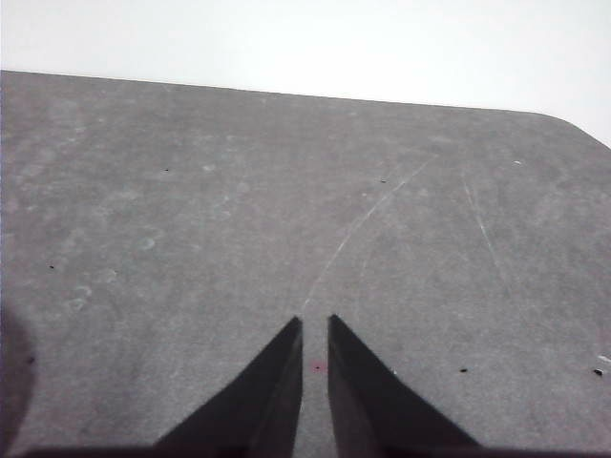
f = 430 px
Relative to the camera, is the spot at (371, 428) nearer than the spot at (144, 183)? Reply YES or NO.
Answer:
YES
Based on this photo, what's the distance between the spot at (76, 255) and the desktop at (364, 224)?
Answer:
About 23.1 cm
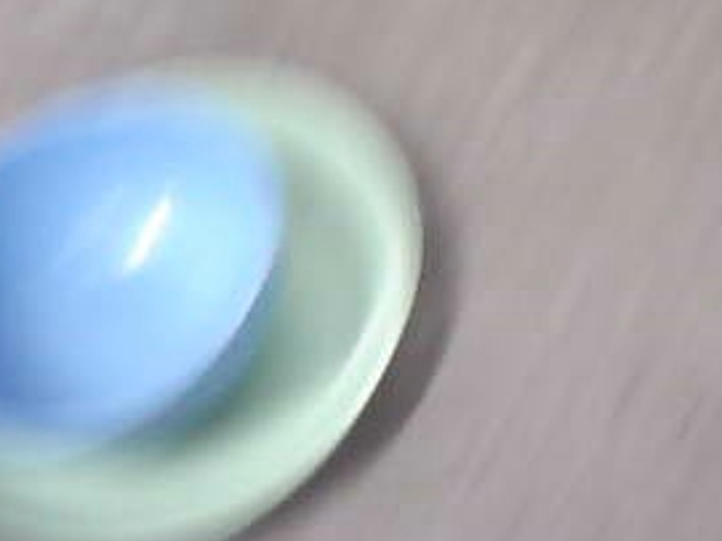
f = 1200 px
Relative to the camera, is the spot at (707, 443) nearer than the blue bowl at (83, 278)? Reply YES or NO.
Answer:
YES
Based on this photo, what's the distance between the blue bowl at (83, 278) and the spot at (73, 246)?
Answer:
About 1.3 cm
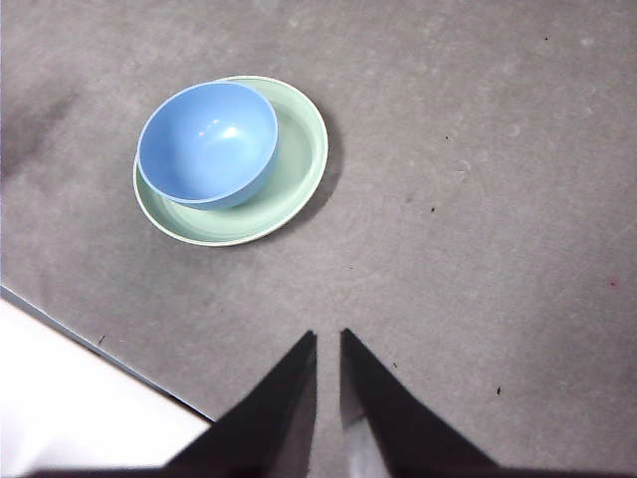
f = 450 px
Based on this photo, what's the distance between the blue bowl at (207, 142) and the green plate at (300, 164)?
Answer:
About 10.4 cm
